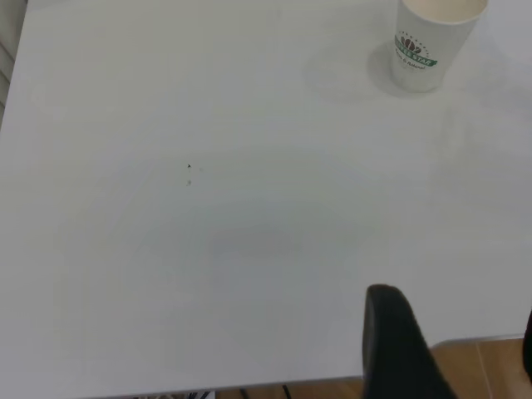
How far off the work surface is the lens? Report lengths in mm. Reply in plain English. It's 489 mm up.
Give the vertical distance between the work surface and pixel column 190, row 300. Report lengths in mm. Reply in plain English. It's 0 mm up.
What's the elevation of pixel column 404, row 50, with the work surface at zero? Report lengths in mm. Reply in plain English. It's 63 mm up.
